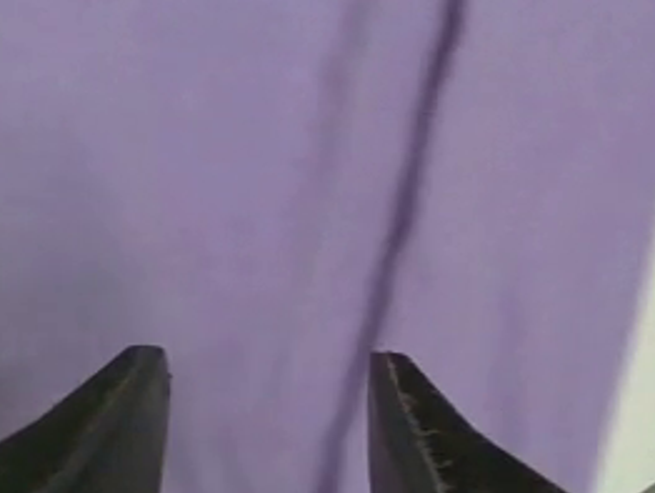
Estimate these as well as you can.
the lavender t-shirt @ column 266, row 26 observed depth: 24 centimetres
range to the point at column 338, row 38: 25 centimetres
excess range of the point at column 626, row 3 relative to the point at column 276, row 441: 4 centimetres
less depth (the point at column 198, row 186 vs the point at column 573, row 369): The point at column 198, row 186
the point at column 488, row 491 z distance from camera: 9 centimetres
